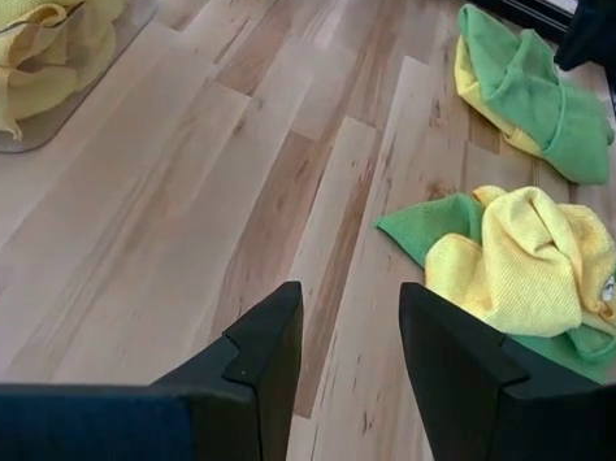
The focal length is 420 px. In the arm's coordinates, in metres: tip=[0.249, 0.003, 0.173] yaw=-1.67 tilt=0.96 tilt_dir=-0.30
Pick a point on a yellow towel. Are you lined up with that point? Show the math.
Yellow towel: pixel (526, 281)
Going straight down, the gripper lands at: (249, 422)
Gap right in the image ≈ 0.185 m
Gap up in the image ≈ 0.094 m
Image right, in the arm's axes = (cos(yaw), sin(yaw)) = (cos(-1.67), sin(-1.67)) = (-0.099, -0.995)
Image up, in the arm's axes = (-sin(yaw), cos(yaw)) = (0.995, -0.099)
Move = gap right × image right + gap up × image up = 0.185 × (-0.099, -0.995) + 0.094 × (0.995, -0.099) = (0.075, -0.193) m
Target = tip + move = (0.249, 0.003) + (0.075, -0.193) = (0.324, -0.190) m
Distance to move = √(0.075² + (-0.193)²) = 0.207 m
Lined up (within 0.02 m)? 0.207 ≥ 0.02, so no
